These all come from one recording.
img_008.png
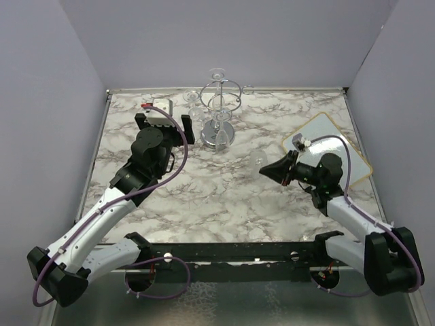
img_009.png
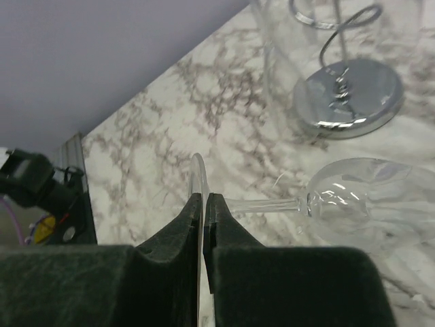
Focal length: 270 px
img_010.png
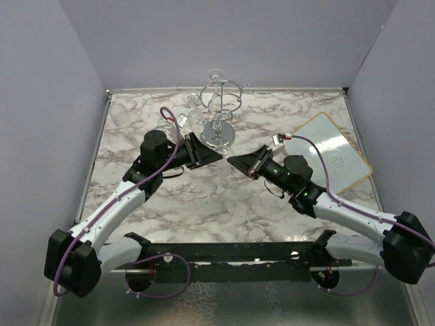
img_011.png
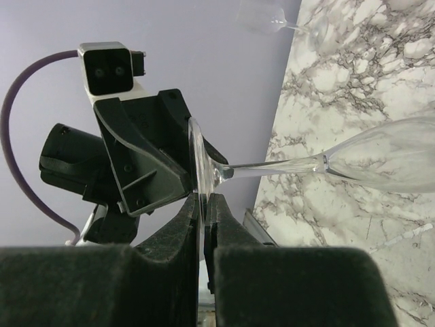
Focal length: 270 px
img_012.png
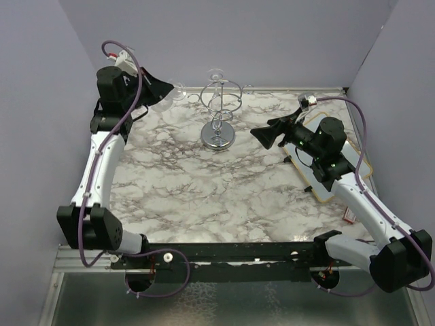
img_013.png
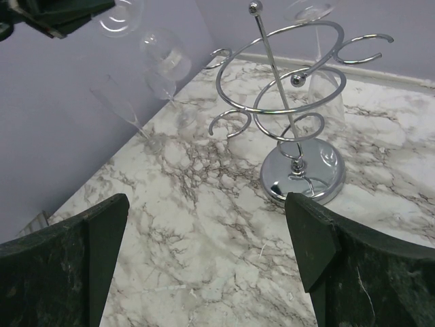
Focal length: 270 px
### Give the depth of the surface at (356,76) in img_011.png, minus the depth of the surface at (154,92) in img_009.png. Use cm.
-29.1 cm

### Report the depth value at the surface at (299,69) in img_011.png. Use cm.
60.8 cm

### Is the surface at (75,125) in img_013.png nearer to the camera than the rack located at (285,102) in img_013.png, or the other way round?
the rack located at (285,102) in img_013.png

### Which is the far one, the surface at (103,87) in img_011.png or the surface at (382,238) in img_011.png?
the surface at (382,238) in img_011.png

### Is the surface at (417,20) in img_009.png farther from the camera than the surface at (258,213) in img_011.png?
nope

